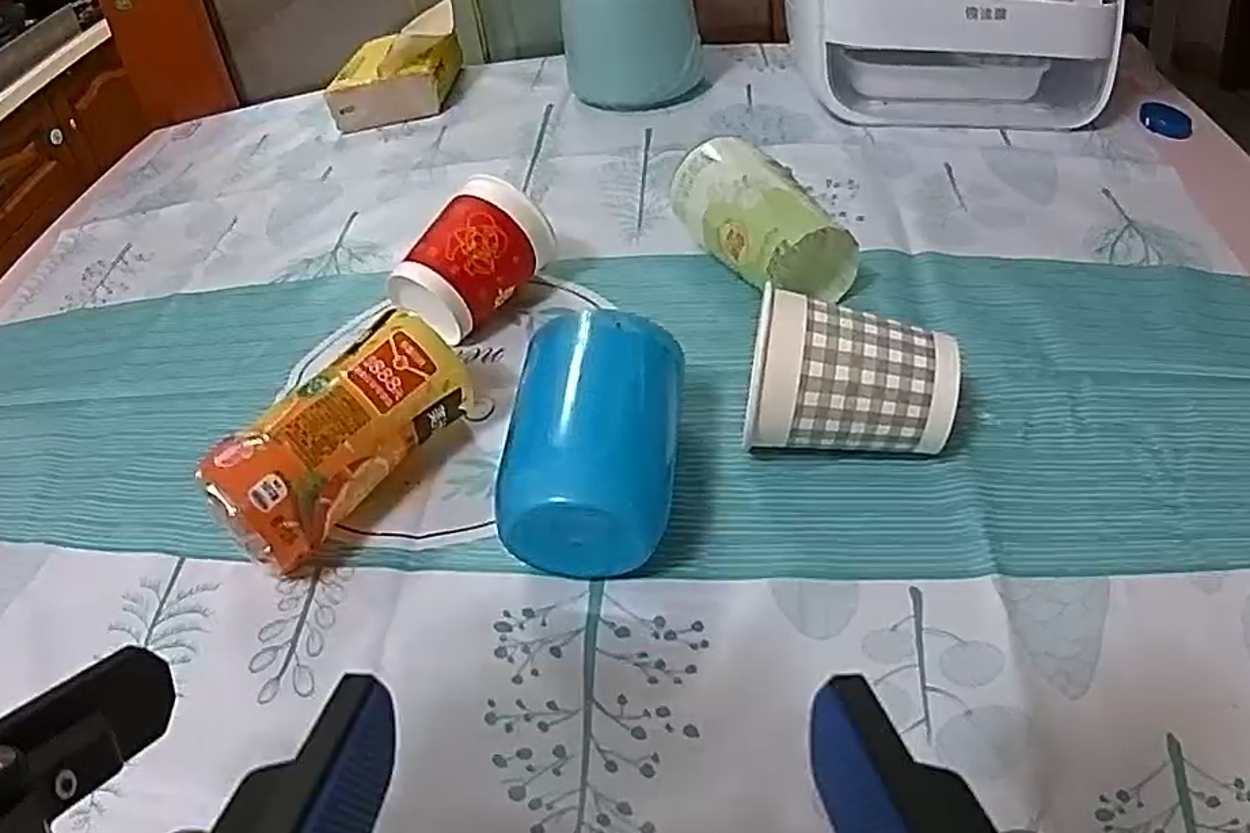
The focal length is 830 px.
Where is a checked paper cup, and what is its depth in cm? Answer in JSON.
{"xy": [850, 375], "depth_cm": 31.8}
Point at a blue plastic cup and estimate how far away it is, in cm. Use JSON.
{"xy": [593, 447], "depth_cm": 31.0}
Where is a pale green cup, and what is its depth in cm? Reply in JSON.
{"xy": [763, 215], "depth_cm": 40.2}
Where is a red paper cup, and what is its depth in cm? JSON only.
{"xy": [472, 259], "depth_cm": 41.9}
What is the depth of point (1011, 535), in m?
0.317
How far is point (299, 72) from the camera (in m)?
0.813
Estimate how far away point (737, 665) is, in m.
0.299
